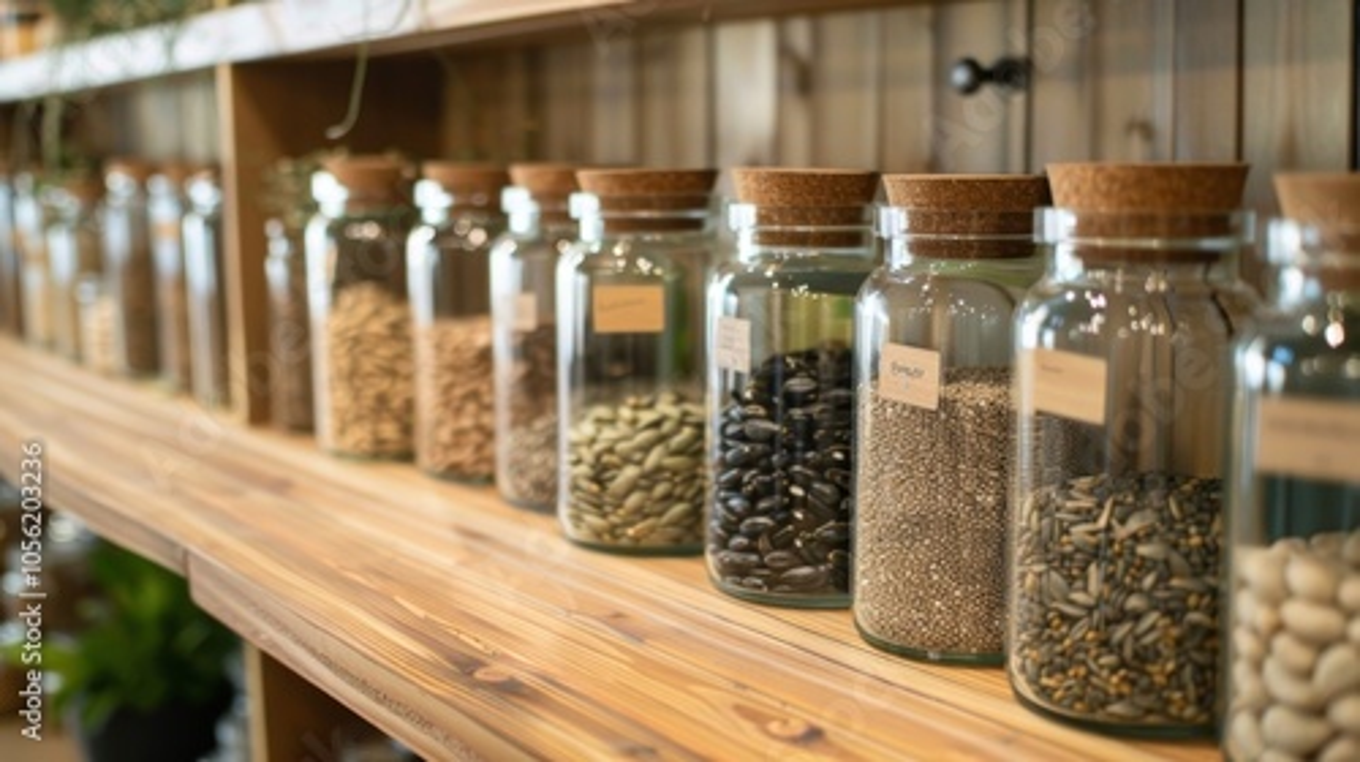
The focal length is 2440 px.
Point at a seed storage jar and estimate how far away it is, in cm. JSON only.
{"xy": [1127, 447], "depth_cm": 85.8}
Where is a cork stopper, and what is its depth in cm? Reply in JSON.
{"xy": [1149, 205], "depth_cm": 84.4}
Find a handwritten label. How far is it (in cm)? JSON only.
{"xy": [1067, 385], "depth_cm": 86.4}
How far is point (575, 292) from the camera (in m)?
1.147
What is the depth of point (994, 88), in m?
1.122
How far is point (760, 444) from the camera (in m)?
1.020
